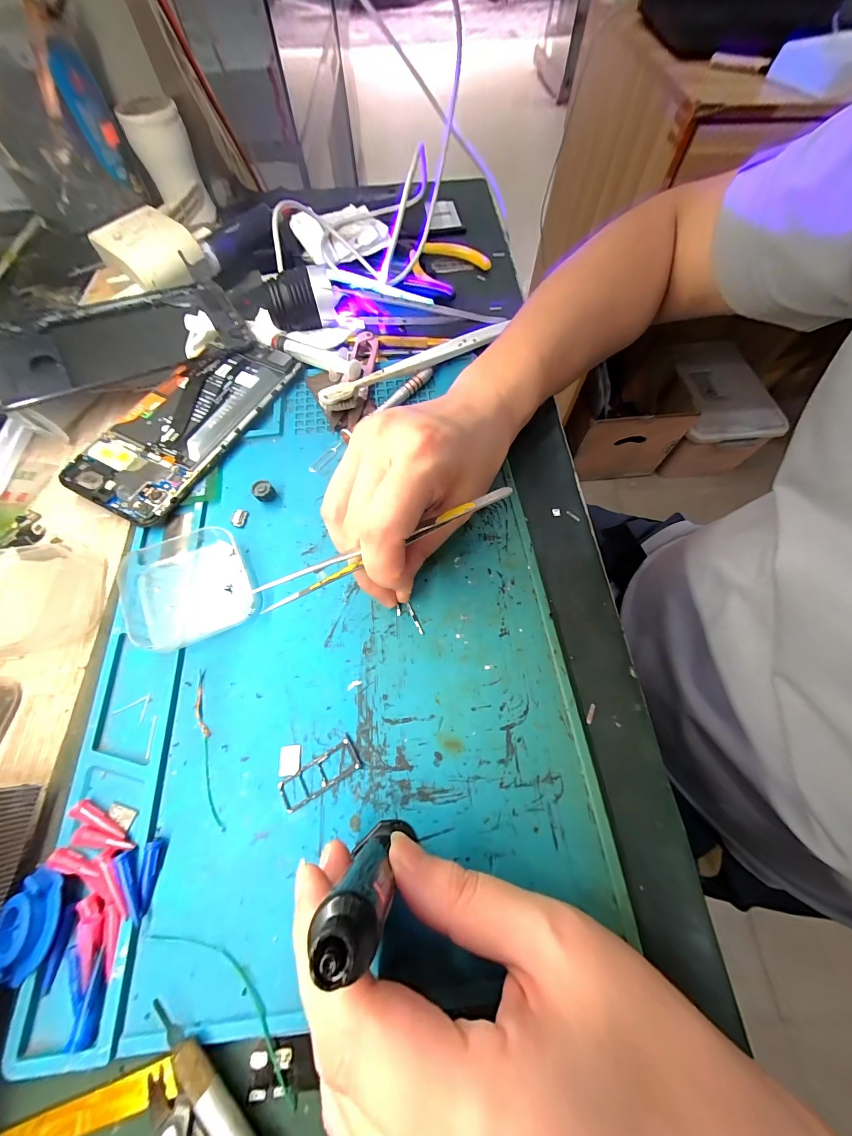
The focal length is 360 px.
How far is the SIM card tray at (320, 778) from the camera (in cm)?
17.3
